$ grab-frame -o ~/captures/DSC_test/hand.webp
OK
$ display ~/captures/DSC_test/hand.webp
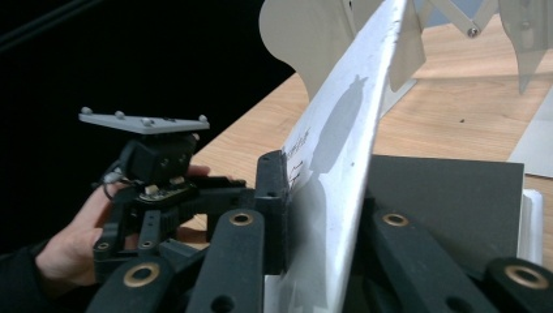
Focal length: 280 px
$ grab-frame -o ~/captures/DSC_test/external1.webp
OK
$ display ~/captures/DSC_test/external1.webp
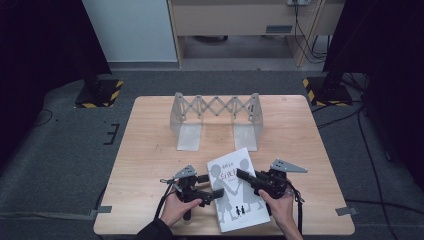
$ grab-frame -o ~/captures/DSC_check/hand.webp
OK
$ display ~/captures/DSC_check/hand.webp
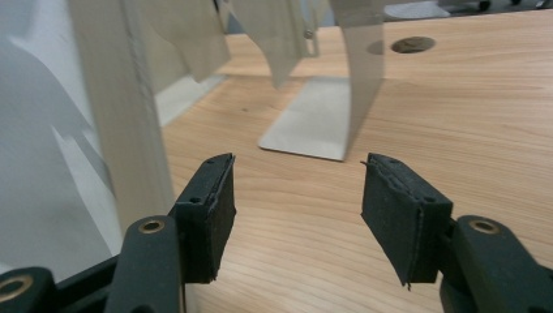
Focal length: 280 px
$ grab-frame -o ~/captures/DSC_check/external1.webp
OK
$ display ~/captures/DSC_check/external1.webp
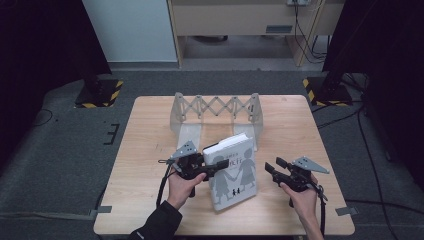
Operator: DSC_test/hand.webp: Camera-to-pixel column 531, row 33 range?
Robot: Measured from the camera, pixel column 531, row 33 is 0.219m away.
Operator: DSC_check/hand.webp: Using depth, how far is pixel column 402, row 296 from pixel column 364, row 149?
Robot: The distance separating pixel column 402, row 296 and pixel column 364, row 149 is roughly 0.114m.
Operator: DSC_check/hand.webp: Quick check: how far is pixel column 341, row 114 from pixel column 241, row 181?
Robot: The vector from pixel column 341, row 114 to pixel column 241, row 181 has a length of 0.112m.
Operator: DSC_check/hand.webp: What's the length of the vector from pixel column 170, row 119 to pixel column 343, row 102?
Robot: The actual distance between pixel column 170, row 119 and pixel column 343, row 102 is close to 0.209m.
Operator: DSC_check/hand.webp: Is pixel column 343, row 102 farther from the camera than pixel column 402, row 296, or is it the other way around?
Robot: Of pixel column 343, row 102 and pixel column 402, row 296, the one sitting further away is pixel column 343, row 102.
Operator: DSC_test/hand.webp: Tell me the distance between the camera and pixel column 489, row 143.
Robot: The image puts pixel column 489, row 143 at a depth of 0.233m.
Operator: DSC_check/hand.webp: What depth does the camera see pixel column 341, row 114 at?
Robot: The image puts pixel column 341, row 114 at a depth of 0.265m.
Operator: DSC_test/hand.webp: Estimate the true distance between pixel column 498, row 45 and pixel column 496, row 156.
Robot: From pixel column 498, row 45 to pixel column 496, row 156 it is 0.198m.
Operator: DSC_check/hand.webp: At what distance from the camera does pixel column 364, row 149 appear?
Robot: Pixel column 364, row 149 sits 0.226m from the camera.
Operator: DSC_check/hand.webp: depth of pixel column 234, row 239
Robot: Along the camera's viewing axis, pixel column 234, row 239 is 0.193m out.
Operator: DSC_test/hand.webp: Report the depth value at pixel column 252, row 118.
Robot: Looking through the camera, pixel column 252, row 118 is about 0.544m away.
